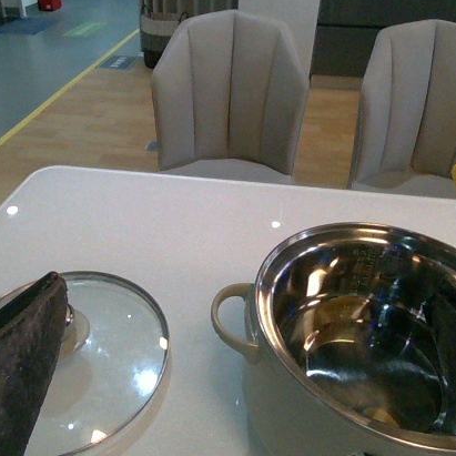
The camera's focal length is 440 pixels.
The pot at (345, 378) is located 39.5 centimetres from the end effector's fingertips.
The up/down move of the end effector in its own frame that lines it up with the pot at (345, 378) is 30.7 centimetres down.
